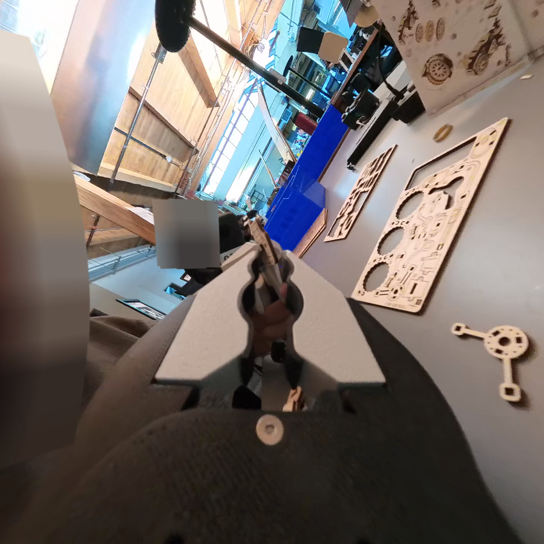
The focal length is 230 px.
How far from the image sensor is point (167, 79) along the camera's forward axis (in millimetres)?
4022

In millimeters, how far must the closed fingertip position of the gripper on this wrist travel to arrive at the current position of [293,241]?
477

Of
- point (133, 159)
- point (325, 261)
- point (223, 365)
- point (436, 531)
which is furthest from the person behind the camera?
point (133, 159)

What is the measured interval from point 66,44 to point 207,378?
10.158ft

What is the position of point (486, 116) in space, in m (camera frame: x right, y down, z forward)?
(0.185, -0.134, 0.197)

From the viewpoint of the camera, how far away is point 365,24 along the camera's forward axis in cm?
30.6

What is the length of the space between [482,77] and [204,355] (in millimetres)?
320

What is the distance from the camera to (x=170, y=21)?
137.3cm

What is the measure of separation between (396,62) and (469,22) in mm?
2923

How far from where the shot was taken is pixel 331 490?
0.137ft

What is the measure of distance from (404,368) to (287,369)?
0.119 feet

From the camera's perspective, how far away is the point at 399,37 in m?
0.233

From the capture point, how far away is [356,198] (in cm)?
38.4

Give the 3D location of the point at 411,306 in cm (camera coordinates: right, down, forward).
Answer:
(10.1, 2.5, 16.4)

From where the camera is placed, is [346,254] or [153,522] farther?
[346,254]

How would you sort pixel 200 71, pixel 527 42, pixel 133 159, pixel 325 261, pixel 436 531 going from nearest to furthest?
pixel 436 531
pixel 527 42
pixel 325 261
pixel 133 159
pixel 200 71

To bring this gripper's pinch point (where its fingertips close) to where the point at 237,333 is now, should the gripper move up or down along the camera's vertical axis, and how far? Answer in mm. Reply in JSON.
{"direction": "down", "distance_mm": 35}

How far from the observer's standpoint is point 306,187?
59.1cm

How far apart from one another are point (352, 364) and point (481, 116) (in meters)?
0.270

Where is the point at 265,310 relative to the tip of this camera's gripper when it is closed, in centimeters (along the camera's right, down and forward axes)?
(-0.7, 5.6, 9.6)

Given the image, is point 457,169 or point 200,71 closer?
point 457,169

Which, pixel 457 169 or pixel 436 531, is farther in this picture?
pixel 457 169

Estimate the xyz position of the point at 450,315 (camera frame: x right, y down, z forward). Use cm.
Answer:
(10.7, 2.6, 13.7)

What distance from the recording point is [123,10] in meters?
1.854

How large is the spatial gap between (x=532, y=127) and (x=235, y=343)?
23.2 centimetres

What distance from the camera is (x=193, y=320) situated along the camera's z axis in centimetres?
8.3

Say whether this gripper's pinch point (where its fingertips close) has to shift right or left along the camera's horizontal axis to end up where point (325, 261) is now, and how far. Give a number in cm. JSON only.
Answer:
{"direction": "right", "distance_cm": 8.9}
